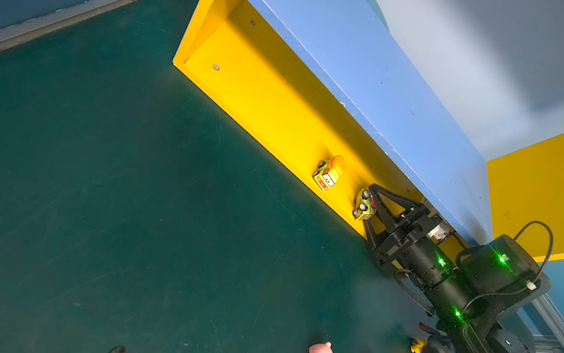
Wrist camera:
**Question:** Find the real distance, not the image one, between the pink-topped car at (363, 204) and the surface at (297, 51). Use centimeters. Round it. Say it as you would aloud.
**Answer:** Twenty-three centimetres

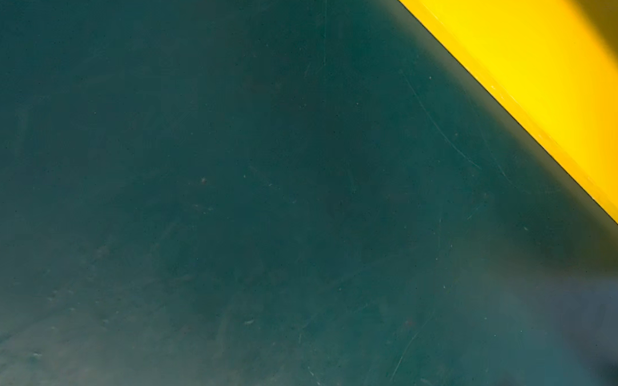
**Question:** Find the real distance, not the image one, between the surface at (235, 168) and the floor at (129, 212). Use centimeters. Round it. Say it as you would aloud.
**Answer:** Five centimetres

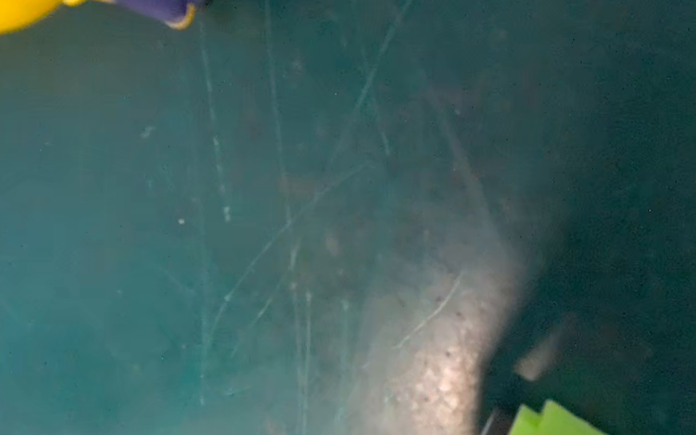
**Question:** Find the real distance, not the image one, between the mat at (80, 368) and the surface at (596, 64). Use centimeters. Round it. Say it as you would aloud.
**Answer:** Fourteen centimetres

